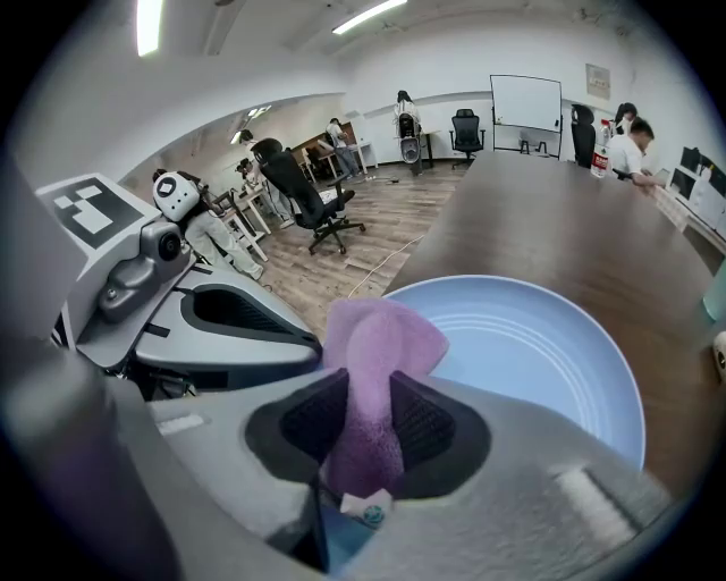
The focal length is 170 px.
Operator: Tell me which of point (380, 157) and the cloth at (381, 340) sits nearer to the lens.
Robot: The nearer one is the cloth at (381, 340).
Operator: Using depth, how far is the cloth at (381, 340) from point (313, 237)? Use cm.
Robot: Around 231.3 cm, point to point.
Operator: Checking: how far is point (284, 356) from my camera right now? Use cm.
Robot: About 9.0 cm.
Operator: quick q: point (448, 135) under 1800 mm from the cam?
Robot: No.
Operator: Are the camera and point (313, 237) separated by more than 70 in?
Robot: Yes.
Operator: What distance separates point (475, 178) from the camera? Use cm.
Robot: Looks like 36.5 cm.
